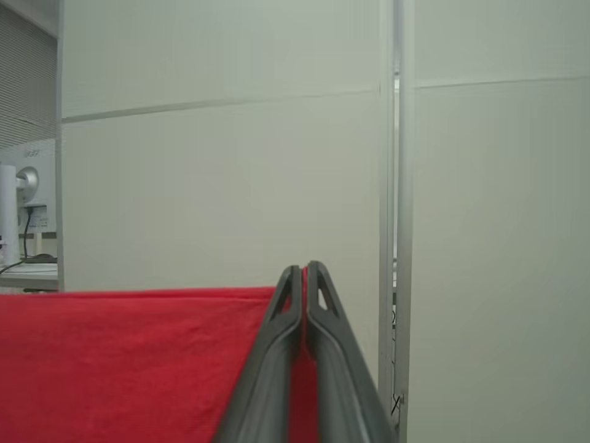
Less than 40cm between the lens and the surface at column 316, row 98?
Nope

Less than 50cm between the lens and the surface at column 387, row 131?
Nope

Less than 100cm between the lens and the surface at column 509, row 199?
Yep

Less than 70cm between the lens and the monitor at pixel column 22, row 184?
Nope

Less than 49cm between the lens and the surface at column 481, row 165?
Nope

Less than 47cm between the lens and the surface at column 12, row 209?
Nope

